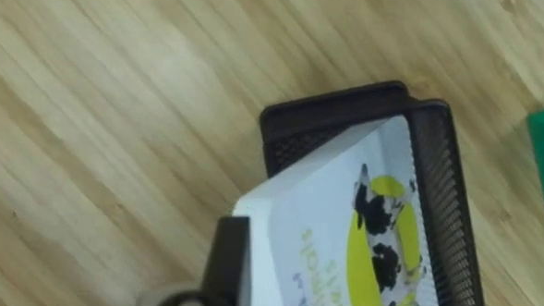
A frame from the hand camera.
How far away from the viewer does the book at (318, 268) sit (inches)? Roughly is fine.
8
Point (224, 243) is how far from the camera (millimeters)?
141
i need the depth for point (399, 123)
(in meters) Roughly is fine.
0.25
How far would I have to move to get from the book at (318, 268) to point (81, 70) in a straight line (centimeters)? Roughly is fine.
12
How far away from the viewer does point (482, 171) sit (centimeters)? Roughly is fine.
27
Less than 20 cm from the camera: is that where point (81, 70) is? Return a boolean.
false
